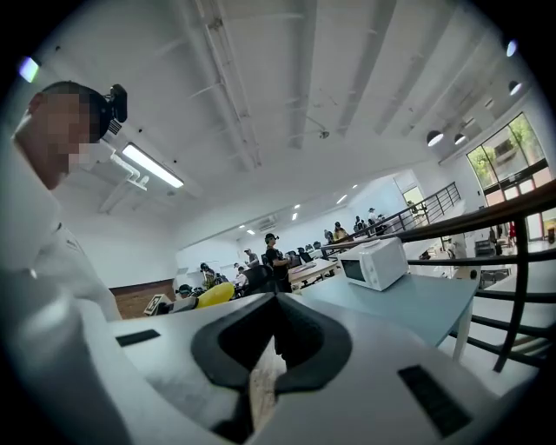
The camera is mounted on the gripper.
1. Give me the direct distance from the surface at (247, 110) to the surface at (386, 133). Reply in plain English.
The actual distance between the surface at (247, 110) and the surface at (386, 133) is close to 463.1cm.
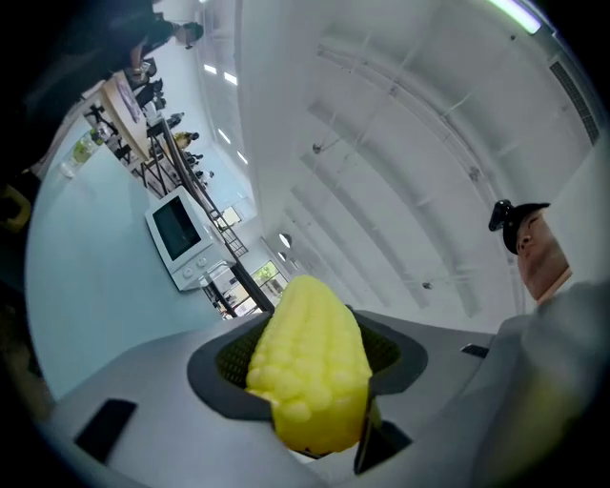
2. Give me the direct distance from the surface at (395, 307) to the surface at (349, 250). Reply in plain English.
The actual distance between the surface at (395, 307) and the surface at (349, 250) is close to 259.7cm.
